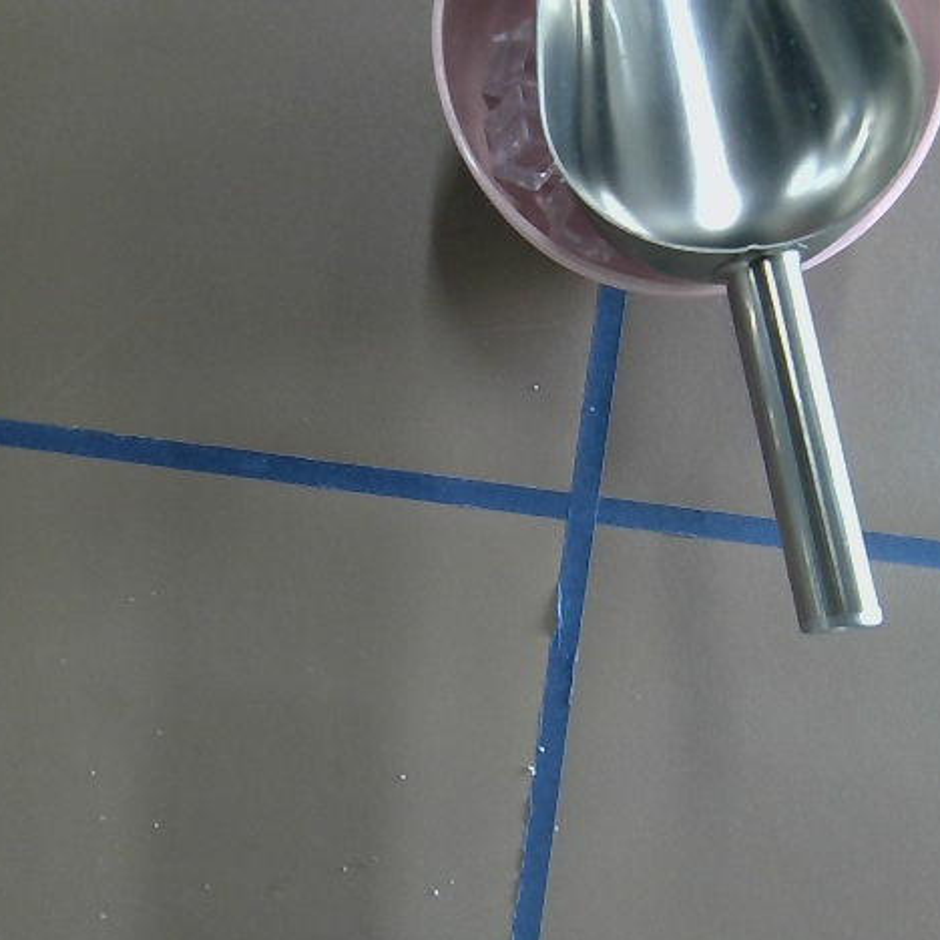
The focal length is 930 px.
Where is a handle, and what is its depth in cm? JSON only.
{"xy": [824, 547], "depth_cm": 22.2}
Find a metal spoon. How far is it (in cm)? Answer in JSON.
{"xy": [726, 131], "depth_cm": 25.5}
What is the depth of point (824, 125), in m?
0.25
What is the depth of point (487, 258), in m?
0.34
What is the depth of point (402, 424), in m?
0.34
